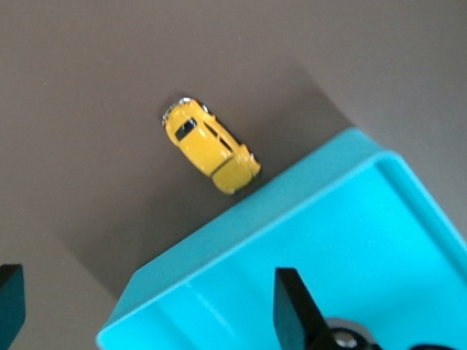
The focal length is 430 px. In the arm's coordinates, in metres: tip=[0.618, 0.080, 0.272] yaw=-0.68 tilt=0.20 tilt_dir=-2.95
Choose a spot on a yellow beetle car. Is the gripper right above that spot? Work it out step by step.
Yellow beetle car: at (194, 130)
Going straight down, the gripper lands at: (201, 111)
Error right in the picture ≈ -0.006 m
Error up in the picture ≈ -0.015 m
Picture right, in the arm's axes = (cos(yaw), sin(yaw)) = (cos(-0.68), sin(-0.68)) = (0.778, -0.629)
Picture up, in the arm's axes = (-sin(yaw), cos(yaw)) = (0.629, 0.778)
Move = error right × picture right + error up × picture up = -0.006 × (0.778, -0.629) + (-0.015) × (0.629, 0.778) = (-0.014, -0.008) m
New position = tip + move = (0.618, 0.080) + (-0.014, -0.008) = (0.604, 0.072) m
Length of the move = √((-0.014)² + (-0.008)²) = 0.016 m
Lined up (within 0.02 m)? 0.016 < 0.02, so yes
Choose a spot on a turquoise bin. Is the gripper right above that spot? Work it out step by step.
Turquoise bin: at (348, 218)
Going straight down, the gripper lands at: (201, 111)
Error right in the picture ≈ 0.153 m
Error up in the picture ≈ -0.116 m
Picture right, in the arm's axes = (cos(yaw), sin(yaw)) = (cos(-0.68), sin(-0.68)) = (0.778, -0.629)
Picture up, in the arm's axes = (-sin(yaw), cos(yaw)) = (0.629, 0.778)
Move = error right × picture right + error up × picture up = 0.153 × (0.778, -0.629) + (-0.116) × (0.629, 0.778) = (0.046, -0.186) m
New position = tip + move = (0.618, 0.080) + (0.046, -0.186) = (0.664, -0.106) m
Length of the move = √(0.046² + (-0.186)²) = 0.192 m
Lined up (within 0.02 m)? 0.192 ≥ 0.02, so no
